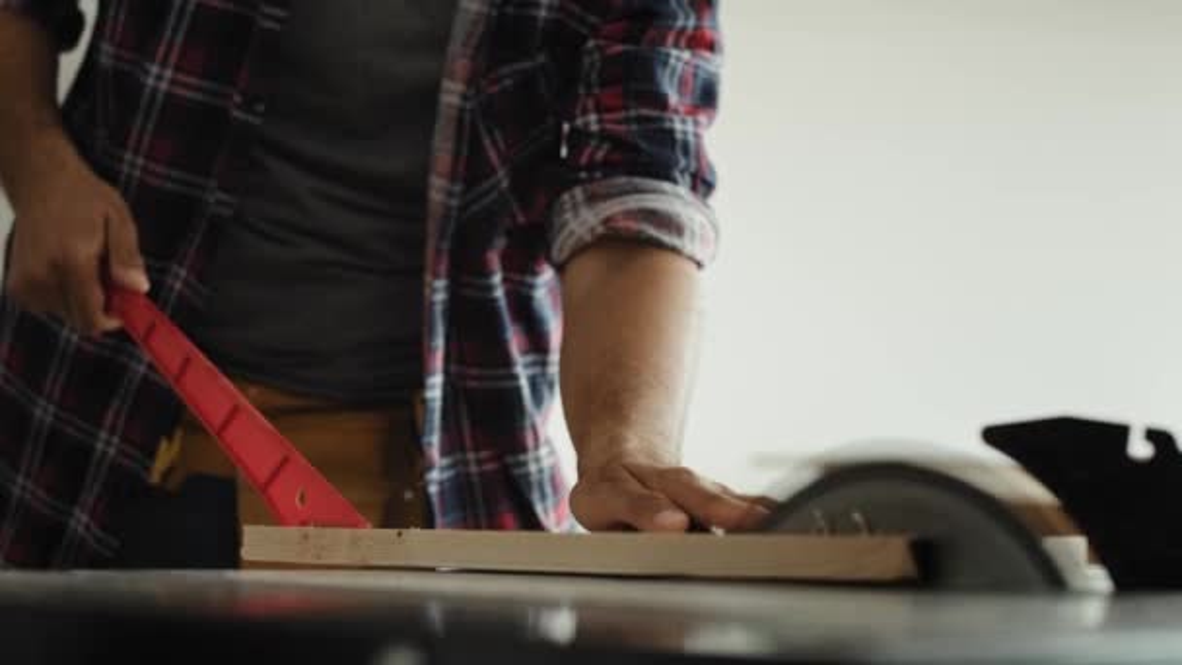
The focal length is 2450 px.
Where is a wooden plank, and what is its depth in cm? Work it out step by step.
Pixel: (593, 551)
Endpoints: (243, 545), (914, 562)
Size in pixels = √((914 − 243)² + (562 − 545)²) = 671 px
True size ≈ 45.4 cm
Depth = focal length × true size ÷ size in pixels = 2450 × 45.4 ÷ 671 = 165.8 cm
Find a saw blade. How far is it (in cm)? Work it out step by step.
Pixel: (932, 518)
Endpoints: (799, 490), (1056, 568)
Size in pixels = √((1056 − 799)² + (568 − 490)²) = 269 px
True size ≈ 16.0 cm
Depth = focal length × true size ÷ size in pixels = 2450 × 16.0 ÷ 269 = 145.7 cm
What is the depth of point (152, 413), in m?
2.409
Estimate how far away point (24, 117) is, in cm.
244.1
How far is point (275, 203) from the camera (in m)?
2.460
